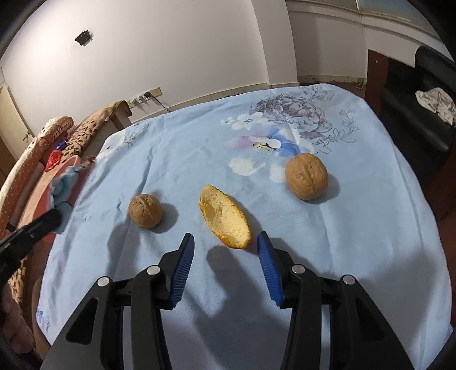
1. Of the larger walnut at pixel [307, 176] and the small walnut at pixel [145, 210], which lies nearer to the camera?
larger walnut
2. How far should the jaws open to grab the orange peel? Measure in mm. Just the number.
28
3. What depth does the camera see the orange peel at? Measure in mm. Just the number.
134
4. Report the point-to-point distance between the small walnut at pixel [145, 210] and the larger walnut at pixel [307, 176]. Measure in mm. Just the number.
139
